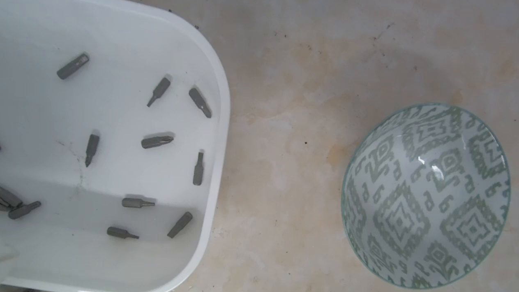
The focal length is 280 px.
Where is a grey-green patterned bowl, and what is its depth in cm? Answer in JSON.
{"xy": [425, 186], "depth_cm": 23.3}
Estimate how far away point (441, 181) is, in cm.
22.8
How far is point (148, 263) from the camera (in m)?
0.211
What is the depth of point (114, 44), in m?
0.205
